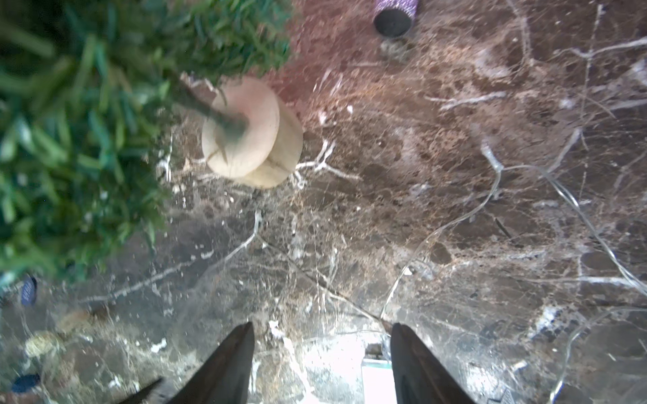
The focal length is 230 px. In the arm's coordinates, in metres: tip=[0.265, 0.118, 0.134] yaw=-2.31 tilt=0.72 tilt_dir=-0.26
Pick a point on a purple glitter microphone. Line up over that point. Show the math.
Purple glitter microphone: pixel (392, 23)
Spot straight below the gripper: (372, 288)
Error right in the picture ≈ 0.030 m
Error up in the picture ≈ 0.224 m
Picture right, in the arm's axes = (cos(yaw), sin(yaw)) = (cos(-2.31), sin(-2.31)) = (-0.674, -0.739)
Picture up, in the arm's axes = (-sin(yaw), cos(yaw)) = (0.739, -0.674)
Move = error right × picture right + error up × picture up = 0.030 × (-0.674, -0.739) + 0.224 × (0.739, -0.674) = (0.145, -0.173) m
Goal = tip + move = (0.265, 0.118) + (0.145, -0.173) = (0.410, -0.055) m
Distance to move = √(0.145² + (-0.173)²) = 0.226 m
Lined up before the move (within 0.02 m)? 0.226 ≥ 0.02, so no
